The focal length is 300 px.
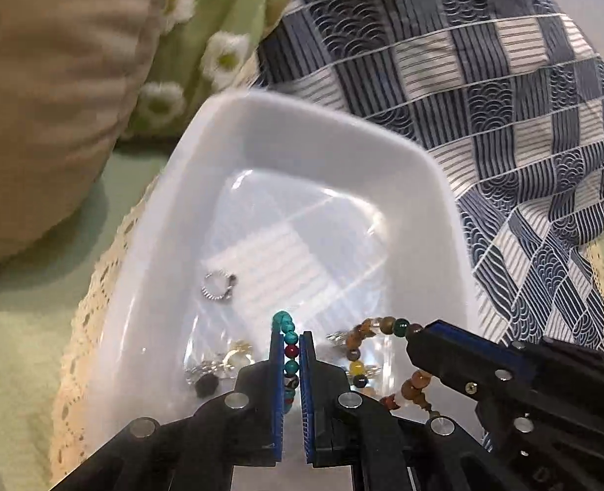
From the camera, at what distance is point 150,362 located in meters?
0.13

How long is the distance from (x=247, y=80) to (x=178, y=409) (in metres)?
0.26

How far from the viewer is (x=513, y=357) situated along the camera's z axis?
99mm

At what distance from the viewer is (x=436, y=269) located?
0.21 meters

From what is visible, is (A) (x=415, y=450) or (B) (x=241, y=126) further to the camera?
(B) (x=241, y=126)

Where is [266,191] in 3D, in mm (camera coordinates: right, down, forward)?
(-31, -47, 261)

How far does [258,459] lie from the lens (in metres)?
0.06

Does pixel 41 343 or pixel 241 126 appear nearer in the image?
pixel 41 343

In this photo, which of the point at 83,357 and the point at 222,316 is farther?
the point at 222,316

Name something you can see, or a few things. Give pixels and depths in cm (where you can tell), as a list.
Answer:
- turquoise bead bracelet [285,327]
- tan cushion [34,86]
- white plastic tray [315,135]: 24.8 cm

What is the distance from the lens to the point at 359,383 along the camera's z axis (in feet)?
0.64

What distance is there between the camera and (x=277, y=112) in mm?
232

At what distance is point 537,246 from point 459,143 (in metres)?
0.21

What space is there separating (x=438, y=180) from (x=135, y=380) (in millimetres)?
261

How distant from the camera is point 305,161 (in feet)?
0.87

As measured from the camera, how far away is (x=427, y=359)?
0.12 metres

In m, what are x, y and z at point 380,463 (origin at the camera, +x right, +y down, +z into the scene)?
(0.018, 0.047, 0.052)

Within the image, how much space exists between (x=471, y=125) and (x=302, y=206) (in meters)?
0.26
